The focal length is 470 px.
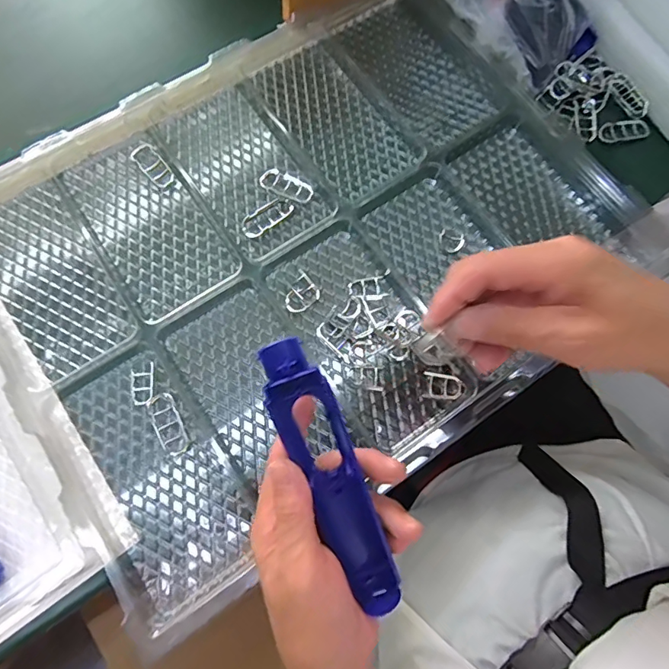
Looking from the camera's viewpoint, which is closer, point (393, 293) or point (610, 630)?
point (610, 630)

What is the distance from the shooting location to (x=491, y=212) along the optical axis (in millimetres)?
462

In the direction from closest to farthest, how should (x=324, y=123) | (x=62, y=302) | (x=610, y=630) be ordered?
(x=610, y=630), (x=62, y=302), (x=324, y=123)

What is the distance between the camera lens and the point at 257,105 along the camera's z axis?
467 mm

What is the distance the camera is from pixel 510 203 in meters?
0.467

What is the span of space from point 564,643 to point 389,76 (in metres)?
0.519

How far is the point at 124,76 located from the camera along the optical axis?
720 mm

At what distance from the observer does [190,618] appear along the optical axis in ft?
1.078

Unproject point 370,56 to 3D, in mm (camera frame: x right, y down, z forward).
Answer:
(39, -302, 503)

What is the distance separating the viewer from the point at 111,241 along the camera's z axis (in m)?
0.428

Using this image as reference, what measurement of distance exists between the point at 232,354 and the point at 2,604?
248mm

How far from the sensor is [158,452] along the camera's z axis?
0.383m

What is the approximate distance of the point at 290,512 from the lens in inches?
10.37

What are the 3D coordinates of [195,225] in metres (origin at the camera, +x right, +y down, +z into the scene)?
(-0.133, -0.105, 0.438)

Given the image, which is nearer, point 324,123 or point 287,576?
point 287,576

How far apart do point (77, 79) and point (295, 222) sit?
21.03 inches

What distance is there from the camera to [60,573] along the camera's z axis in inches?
13.26

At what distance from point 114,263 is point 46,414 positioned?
0.144 m

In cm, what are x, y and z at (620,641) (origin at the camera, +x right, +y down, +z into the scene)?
(18.1, 19.4, 31.4)

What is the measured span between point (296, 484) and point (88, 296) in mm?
275

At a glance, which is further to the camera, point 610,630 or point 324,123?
point 324,123

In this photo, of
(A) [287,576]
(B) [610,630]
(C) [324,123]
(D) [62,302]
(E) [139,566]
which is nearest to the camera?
(A) [287,576]

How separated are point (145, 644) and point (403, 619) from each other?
20.9 cm
